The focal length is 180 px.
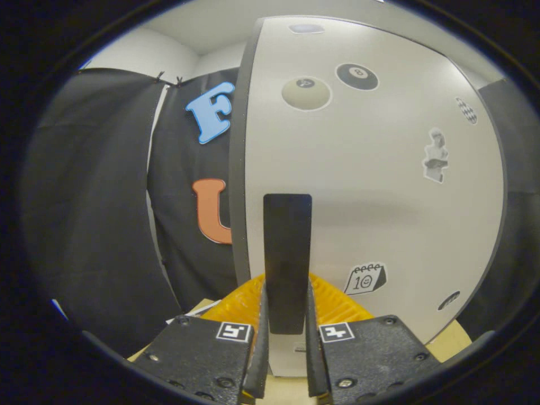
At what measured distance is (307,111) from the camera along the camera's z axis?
0.517 feet

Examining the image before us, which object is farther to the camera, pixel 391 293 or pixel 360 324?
pixel 391 293

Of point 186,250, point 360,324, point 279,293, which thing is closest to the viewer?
point 360,324

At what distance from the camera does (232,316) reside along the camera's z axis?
8.1 cm

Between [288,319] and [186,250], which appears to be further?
[186,250]

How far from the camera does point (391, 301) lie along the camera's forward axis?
0.516ft

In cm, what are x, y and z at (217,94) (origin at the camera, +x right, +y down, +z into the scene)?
(-29.1, -65.4, 76.3)

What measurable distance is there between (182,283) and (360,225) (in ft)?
3.227

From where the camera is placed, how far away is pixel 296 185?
0.162m

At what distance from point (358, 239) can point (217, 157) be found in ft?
2.486

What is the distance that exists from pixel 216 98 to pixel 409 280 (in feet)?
3.510

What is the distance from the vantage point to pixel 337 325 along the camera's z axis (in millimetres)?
61

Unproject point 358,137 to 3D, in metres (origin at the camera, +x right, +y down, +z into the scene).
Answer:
(0.085, -0.074, 0.153)

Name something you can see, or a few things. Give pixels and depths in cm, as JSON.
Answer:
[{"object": "black handle", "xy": [287, 253], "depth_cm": 12.4}, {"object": "door", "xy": [369, 185], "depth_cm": 15.4}]

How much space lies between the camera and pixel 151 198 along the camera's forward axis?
0.833 meters

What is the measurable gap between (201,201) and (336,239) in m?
0.748

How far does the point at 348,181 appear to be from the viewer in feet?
0.515

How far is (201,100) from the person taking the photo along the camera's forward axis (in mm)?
786
